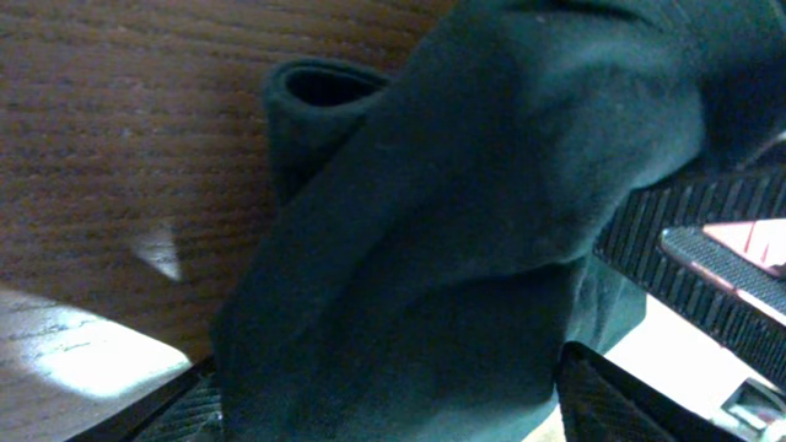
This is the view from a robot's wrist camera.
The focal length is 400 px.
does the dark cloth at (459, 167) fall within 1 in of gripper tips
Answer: No
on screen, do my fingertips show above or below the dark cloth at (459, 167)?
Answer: Below
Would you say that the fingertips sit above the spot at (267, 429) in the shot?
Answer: Yes
